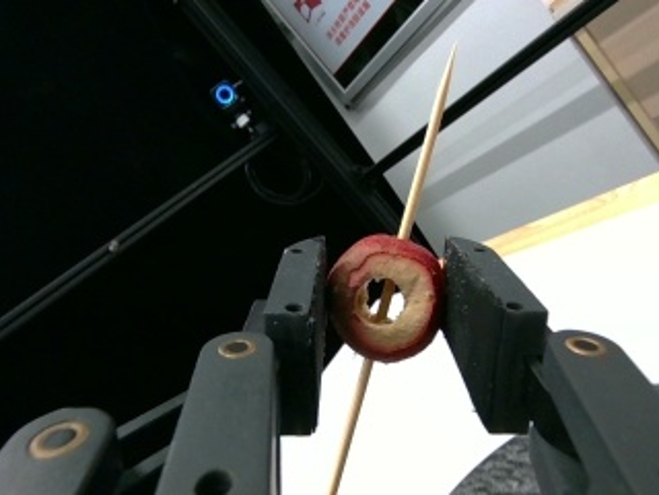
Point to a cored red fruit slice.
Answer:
(388, 300)

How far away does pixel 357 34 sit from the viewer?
4.759 ft

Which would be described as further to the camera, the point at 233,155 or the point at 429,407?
the point at 233,155

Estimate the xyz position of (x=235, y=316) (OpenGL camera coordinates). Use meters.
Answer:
(-0.264, -0.196, -1.288)

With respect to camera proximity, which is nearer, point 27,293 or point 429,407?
point 429,407

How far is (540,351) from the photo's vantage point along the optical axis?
2.79 inches

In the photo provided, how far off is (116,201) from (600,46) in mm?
1367

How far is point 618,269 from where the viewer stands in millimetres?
288

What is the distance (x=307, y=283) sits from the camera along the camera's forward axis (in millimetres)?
84

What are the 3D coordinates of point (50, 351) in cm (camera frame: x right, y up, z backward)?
(-63.8, -23.9, -105.1)

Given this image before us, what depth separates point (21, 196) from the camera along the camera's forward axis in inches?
44.08

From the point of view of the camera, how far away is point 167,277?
1.229 meters

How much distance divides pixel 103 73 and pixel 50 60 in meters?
0.127

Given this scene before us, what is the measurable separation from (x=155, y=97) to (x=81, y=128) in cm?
23.4

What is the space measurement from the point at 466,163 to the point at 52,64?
125.9 centimetres

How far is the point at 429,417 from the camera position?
31.2 cm

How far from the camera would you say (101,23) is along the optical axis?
1311mm

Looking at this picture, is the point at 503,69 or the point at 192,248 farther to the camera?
the point at 192,248
